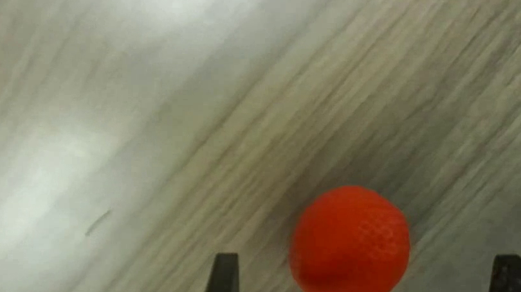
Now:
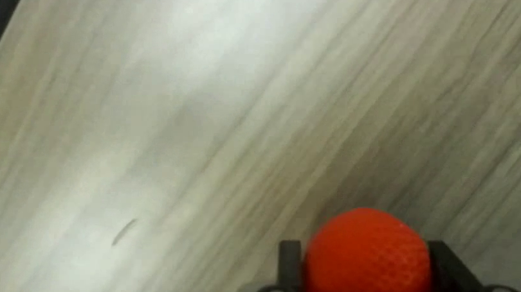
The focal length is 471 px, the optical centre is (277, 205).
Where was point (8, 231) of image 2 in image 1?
out of view
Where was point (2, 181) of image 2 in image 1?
out of view
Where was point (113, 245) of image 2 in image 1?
[87, 234]
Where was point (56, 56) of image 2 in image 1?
[34, 41]
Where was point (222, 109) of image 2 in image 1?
[205, 109]
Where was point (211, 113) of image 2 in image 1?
[193, 113]
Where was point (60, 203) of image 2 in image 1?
[33, 191]
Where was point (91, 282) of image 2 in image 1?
[63, 269]
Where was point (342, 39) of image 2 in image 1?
[325, 51]
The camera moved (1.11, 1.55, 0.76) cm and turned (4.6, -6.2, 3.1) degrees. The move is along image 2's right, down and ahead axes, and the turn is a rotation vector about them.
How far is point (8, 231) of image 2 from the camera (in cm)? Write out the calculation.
Same point in image 1: out of view, so can't triangulate
Estimated depth ≈ 19.6 cm
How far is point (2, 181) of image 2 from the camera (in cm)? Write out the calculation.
Same point in image 1: out of view, so can't triangulate
Estimated depth ≈ 19.2 cm
